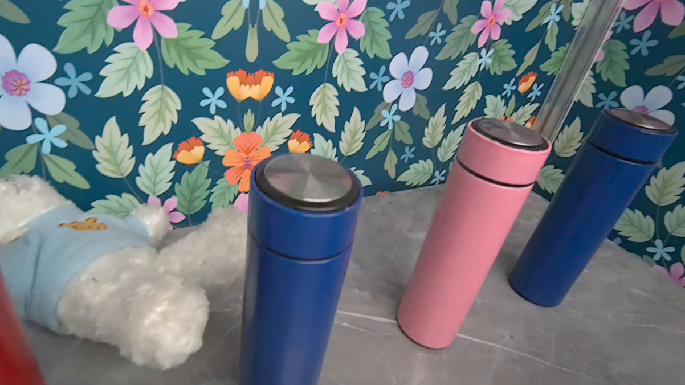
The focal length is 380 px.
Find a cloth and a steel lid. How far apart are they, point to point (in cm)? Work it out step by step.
Cloth: at (69, 237), depth ≈ 33.5 cm
Steel lid: at (309, 182), depth ≈ 20.8 cm
Gap across the image ≈ 20.8 cm
Depth gap = 33.5 − 20.8 = 12.7 cm
Straight-line distance = √(gap across the image² + depth gap²) = √(20.8² + 12.7²) = 24.4 cm
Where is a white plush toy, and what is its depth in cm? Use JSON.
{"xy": [88, 277], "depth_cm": 30.9}
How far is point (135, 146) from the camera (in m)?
0.47
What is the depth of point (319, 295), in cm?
22.6
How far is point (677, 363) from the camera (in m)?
0.44
